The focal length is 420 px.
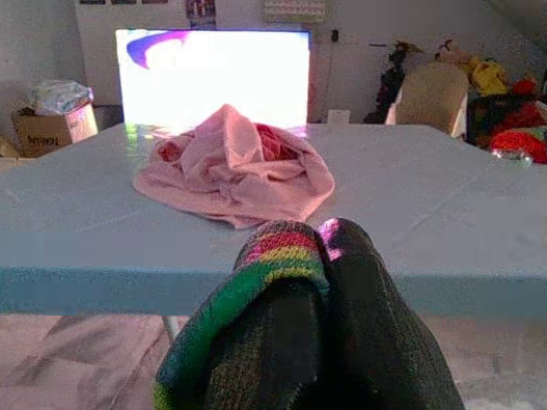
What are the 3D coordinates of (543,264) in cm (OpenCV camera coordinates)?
(20.1, 4.4, 30.9)

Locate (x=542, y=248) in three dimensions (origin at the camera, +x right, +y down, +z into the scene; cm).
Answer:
(21.7, 3.5, 33.4)

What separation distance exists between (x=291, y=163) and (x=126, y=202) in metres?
0.17

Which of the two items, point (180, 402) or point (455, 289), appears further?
point (455, 289)

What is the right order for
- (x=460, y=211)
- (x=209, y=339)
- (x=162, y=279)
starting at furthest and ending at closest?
(x=460, y=211) → (x=162, y=279) → (x=209, y=339)

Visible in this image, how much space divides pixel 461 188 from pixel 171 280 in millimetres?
361

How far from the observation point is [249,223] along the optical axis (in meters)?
0.36

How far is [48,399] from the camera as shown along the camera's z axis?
3.473 ft

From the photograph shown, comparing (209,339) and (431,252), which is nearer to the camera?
(209,339)

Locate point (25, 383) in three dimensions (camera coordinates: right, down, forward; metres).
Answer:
(-0.662, 0.477, 1.111)

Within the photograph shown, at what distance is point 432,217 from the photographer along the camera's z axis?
39.3 centimetres

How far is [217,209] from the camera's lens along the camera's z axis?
381mm

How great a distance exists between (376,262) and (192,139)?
1.397 feet

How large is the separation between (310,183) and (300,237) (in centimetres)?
33.9

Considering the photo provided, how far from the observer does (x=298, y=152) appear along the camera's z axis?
1.510 ft

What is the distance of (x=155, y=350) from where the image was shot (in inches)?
48.56

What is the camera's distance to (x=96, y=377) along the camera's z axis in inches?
44.56

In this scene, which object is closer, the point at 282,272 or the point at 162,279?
the point at 282,272

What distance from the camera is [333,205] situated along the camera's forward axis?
415mm

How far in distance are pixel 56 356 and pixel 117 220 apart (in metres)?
1.06

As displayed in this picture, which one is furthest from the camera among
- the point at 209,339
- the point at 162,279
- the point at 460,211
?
the point at 460,211

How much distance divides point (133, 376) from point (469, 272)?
3.514ft

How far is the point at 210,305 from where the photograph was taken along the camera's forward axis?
0.06 meters
